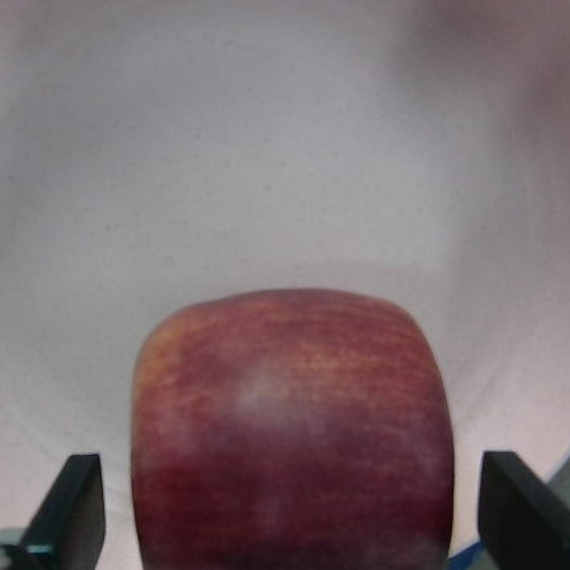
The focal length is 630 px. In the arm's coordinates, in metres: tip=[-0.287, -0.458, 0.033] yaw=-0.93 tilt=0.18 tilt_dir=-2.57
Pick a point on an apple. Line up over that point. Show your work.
Apple: pixel (293, 431)
Spot straight below the gripper: (288, 470)
Error right in the picture ≈ 0.000 m
Error up in the picture ≈ 0.035 m
Picture right, in the arm's axes = (cos(yaw), sin(yaw)) = (cos(-0.93), sin(-0.93)) = (0.598, -0.802)
Picture up, in the arm's axes = (-sin(yaw), cos(yaw)) = (0.802, 0.598)
Move = error right × picture right + error up × picture up = 0.000 × (0.598, -0.802) + 0.035 × (0.802, 0.598) = (0.028, 0.021) m
Goal = tip + move = (-0.287, -0.458) + (0.028, 0.021) = (-0.259, -0.437) m
Distance to move = √(0.028² + 0.021²) = 0.035 m
Lined up to begin with (within 0.02 m)? 0.035 ≥ 0.02, so no
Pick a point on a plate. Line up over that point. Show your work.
Plate: pixel (52, 173)
Spot straight below the gripper: (288, 470)
Error right in the picture ≈ -0.060 m
Error up in the picture ≈ 0.072 m
Picture right, in the arm's axes = (cos(yaw), sin(yaw)) = (cos(-0.93), sin(-0.93)) = (0.598, -0.802)
Picture up, in the arm's axes = (-sin(yaw), cos(yaw)) = (0.802, 0.598)
Move = error right × picture right + error up × picture up = -0.060 × (0.598, -0.802) + 0.072 × (0.802, 0.598) = (0.022, 0.091) m
Goal = tip + move = (-0.287, -0.458) + (0.022, 0.091) = (-0.265, -0.367) m
Distance to move = √(0.022² + 0.091²) = 0.094 m
Lined up to begin with (within 0.02 m)? 0.094 ≥ 0.02, so no
